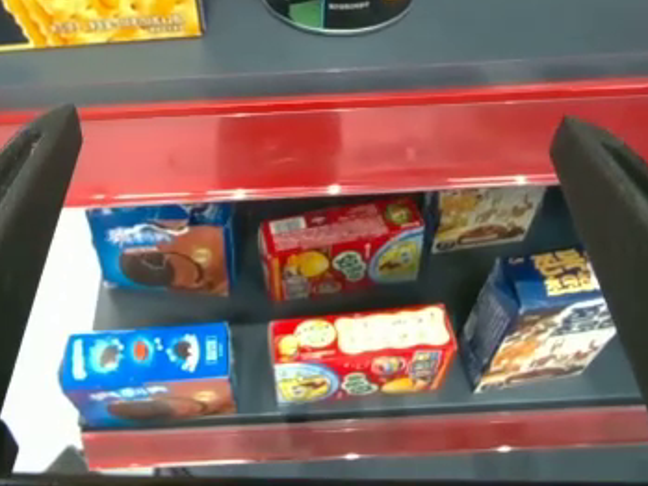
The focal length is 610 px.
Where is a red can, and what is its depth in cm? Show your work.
Location: (355, 355)
Edge pixels: (273, 364), (456, 345)
Size in the image = sqrt((456 - 273)^2 + (364 - 345)^2) = 184 px
True size ≈ 16.0 cm
Depth = focal length * true size / size in the image = 610 * 16.0 / 184 = 53.0 cm
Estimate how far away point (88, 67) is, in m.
0.266
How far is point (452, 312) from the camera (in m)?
0.630
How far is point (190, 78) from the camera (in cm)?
25.8
